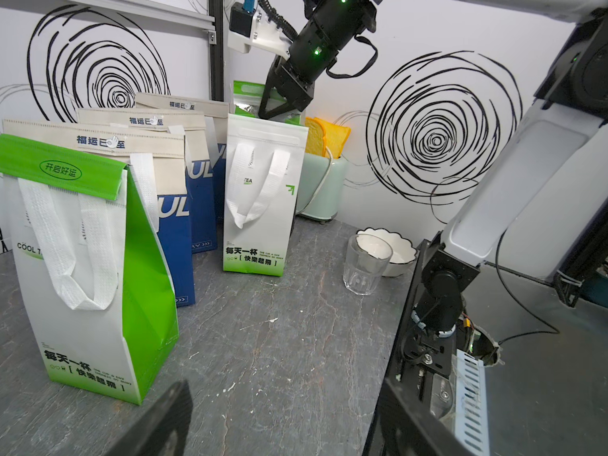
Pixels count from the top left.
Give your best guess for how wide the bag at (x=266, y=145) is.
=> 4.7 inches
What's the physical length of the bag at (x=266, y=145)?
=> 10.4 inches
